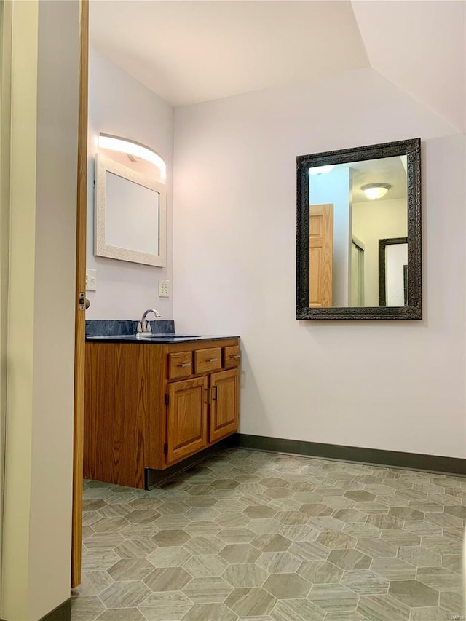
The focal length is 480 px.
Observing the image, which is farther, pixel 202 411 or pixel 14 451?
pixel 202 411

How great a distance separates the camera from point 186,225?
3.55 metres

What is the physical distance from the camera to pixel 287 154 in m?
3.24

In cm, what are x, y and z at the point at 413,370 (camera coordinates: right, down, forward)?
(109, 36, 286)

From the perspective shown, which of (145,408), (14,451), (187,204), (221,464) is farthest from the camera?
(187,204)

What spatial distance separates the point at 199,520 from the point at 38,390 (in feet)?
3.74

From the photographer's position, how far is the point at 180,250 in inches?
141

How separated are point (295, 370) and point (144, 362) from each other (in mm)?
1123

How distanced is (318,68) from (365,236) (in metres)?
1.12

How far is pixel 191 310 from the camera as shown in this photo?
3525mm

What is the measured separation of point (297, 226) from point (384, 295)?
28.8 inches

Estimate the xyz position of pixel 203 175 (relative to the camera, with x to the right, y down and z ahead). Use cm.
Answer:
(-22, -100, 351)

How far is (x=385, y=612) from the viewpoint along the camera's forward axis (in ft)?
4.73

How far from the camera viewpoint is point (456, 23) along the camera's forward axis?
6.63 ft

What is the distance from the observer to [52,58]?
4.46ft

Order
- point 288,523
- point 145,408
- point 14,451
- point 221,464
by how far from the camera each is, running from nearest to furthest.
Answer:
1. point 14,451
2. point 288,523
3. point 145,408
4. point 221,464

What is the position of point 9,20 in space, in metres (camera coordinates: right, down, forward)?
(-0.63, -0.81, 1.33)

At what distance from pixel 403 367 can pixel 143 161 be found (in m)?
2.16

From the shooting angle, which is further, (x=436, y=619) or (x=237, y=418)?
(x=237, y=418)

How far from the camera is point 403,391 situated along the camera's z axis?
2883mm

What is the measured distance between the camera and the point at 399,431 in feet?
9.48

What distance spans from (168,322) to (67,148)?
2157 mm

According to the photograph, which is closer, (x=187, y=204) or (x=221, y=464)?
(x=221, y=464)
